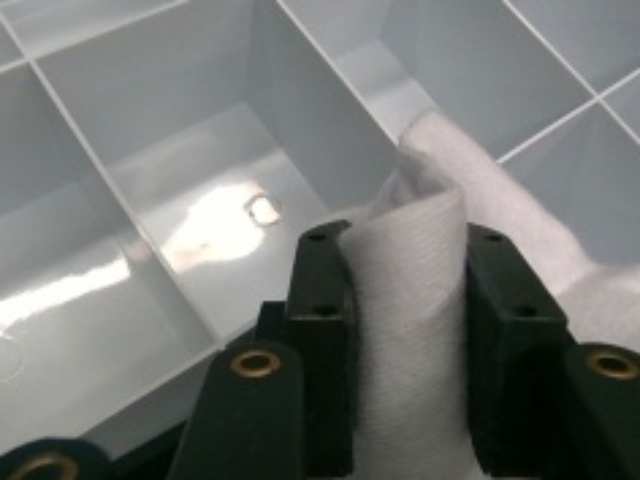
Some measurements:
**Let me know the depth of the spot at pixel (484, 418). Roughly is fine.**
I'd say 84 millimeters.

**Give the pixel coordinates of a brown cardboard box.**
I can't answer that: there isn't a brown cardboard box in the photo.

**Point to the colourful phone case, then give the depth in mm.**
There isn't a colourful phone case in this view.

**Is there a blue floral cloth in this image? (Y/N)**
N.

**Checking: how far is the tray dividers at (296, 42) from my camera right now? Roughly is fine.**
Depth: 225 millimeters.

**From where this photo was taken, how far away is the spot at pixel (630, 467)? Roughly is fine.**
Estimated at 54 millimeters.

